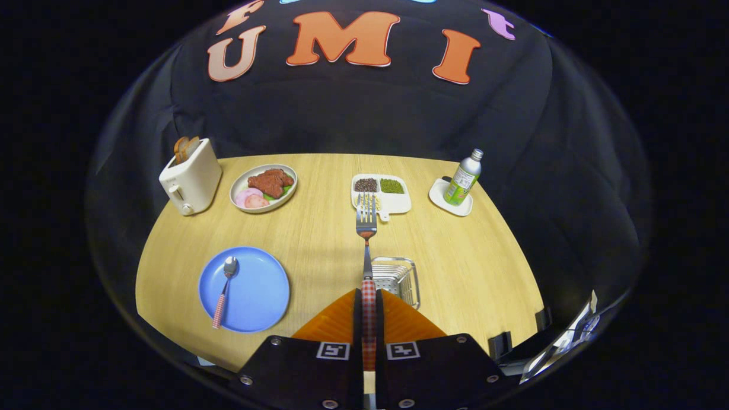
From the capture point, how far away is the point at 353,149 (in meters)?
0.790

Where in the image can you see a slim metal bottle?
(465, 178)

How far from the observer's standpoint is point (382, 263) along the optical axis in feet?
1.231

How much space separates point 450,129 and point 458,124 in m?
0.043

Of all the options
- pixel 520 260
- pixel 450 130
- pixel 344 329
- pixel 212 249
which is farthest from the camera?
pixel 450 130

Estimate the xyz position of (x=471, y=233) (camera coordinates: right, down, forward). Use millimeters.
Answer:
(283, 84, 454)

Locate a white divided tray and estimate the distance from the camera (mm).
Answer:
[394,202], 505 mm

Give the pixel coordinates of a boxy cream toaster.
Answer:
(190, 178)

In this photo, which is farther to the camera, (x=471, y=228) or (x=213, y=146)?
(x=213, y=146)

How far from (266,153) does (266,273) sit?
2.278ft

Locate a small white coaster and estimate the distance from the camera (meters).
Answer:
(439, 200), 0.528 meters

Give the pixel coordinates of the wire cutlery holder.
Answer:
(407, 279)

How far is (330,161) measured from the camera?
2.191 feet

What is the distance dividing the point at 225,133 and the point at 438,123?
950mm

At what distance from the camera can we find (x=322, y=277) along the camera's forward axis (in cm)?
34.4

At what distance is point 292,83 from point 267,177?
0.419 m

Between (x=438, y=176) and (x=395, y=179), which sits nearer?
(x=395, y=179)

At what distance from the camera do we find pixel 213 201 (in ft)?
1.523

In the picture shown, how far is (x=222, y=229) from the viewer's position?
0.397 m

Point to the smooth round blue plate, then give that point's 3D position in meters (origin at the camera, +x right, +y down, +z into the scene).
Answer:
(254,296), at (-0.209, 0.194, 0.286)

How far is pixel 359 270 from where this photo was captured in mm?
364

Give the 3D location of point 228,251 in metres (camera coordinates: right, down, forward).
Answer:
(-0.287, 0.108, 0.326)

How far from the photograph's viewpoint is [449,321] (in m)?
0.277
